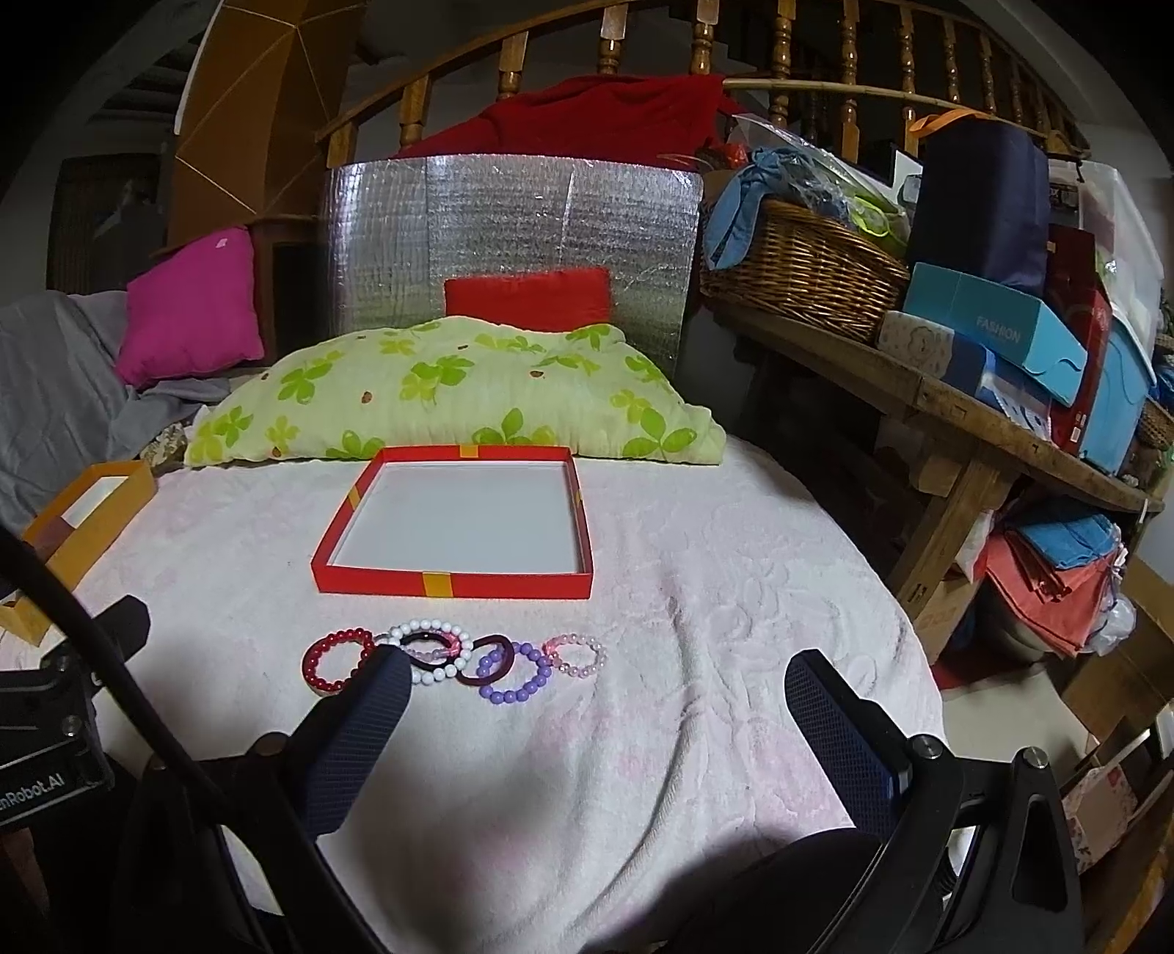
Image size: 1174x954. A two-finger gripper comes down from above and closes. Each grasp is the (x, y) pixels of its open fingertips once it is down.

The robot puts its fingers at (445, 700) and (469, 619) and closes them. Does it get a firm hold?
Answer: Yes

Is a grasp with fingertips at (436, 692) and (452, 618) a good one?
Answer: Yes

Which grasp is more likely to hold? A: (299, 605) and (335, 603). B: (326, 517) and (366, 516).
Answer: B

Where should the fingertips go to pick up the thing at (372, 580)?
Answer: [[321, 526], [362, 526]]

